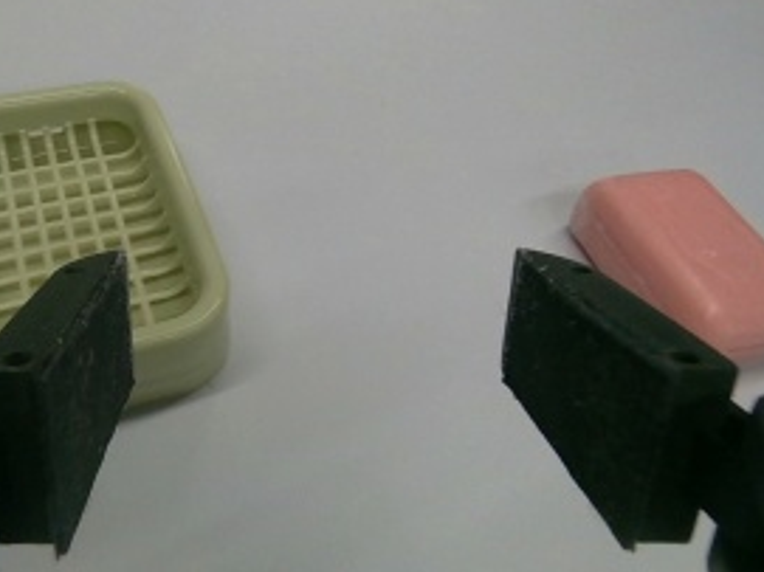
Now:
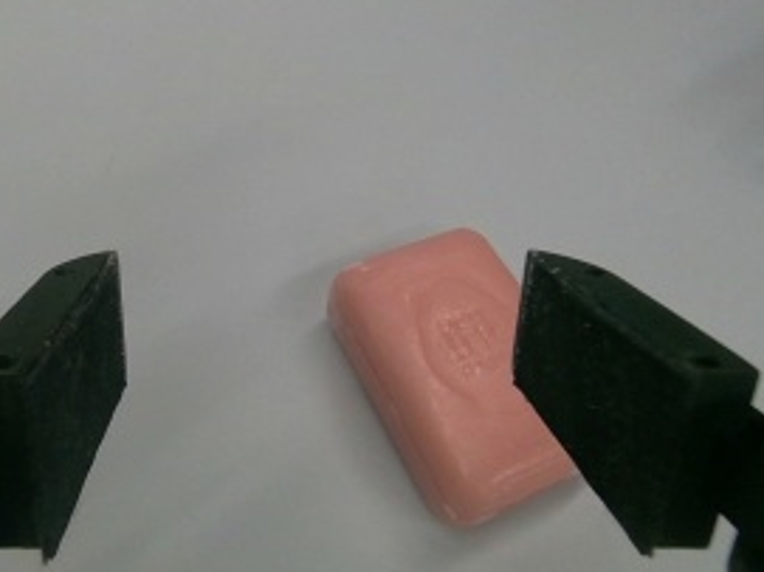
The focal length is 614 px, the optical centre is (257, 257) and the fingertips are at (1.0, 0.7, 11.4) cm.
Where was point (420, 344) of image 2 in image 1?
[666, 234]
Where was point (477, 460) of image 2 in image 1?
[728, 307]
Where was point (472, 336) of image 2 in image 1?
[704, 233]
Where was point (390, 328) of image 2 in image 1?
[641, 222]
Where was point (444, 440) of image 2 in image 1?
[695, 294]
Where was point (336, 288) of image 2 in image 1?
[587, 196]
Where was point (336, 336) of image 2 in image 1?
[576, 235]
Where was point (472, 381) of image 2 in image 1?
[709, 258]
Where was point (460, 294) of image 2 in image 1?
[690, 207]
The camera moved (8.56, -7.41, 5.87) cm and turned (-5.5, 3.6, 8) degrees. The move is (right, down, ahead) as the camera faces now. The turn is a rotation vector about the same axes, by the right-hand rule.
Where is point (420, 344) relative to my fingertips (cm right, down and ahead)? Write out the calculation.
Same point in image 1: (666, 234)
Lens distortion: small
Without the rotation = (666, 234) rotated by (5.5, -3.6, -8) degrees = (606, 124)
Parallax in y = 124 − 344 = -220 px
Pixels from centre = 124 − 257 = -133 px
Depth = (focal length × move down − pixels from centre × move ahead) ÷ parallax = (614 × (-7.41) − (-133) × 5.87) ÷ (-220) = (-4549.74 − (-780.71)) ÷ (-220) = -3769.03 ÷ (-220) = 17.1 cm
Right of the camera = (x − centre x) × depth ÷ focal length = (420 − 257) × 17.1 ÷ 614 = 4.5 cm
Down from the camera = (y − centre y) × depth ÷ focal length = (344 − 257) × 17.1 ÷ 614 = 2.4 cm
Offset = (right, down, depth) − fingertips = (4.5, 2.4, 17.1) − (1.0, 0.7, 11.4) = (3.5, 1.7, 5.7) cm
Between the fingers? no
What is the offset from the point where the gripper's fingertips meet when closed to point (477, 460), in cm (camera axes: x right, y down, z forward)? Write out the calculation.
Same point in image 1: (728, 307)
Lens distortion: small
Without the rotation = (728, 307) rotated by (5.5, -3.6, -8) degrees = (669, 187)
Parallax in y = 187 − 460 = -273 px
Pixels from centre = 187 − 257 = -70 px
Depth = (focal length × move down − pixels from centre × move ahead) ÷ parallax = (614 × (-7.41) − (-70) × 5.87) ÷ (-273) = (-4549.74 − (-410.9)) ÷ (-273) = -4138.84 ÷ (-273) = 15.2 cm
Right of the camera = (x − centre x) × depth ÷ focal length = (477 − 257) × 15.2 ÷ 614 = 5.4 cm
Down from the camera = (y − centre y) × depth ÷ focal length = (460 − 257) × 15.2 ÷ 614 = 5.0 cm
Offset = (right, down, depth) − fingertips = (5.4, 5.0, 15.2) − (1.0, 0.7, 11.4) = (4.4, 4.3, 3.8) cm
Between the fingers? no
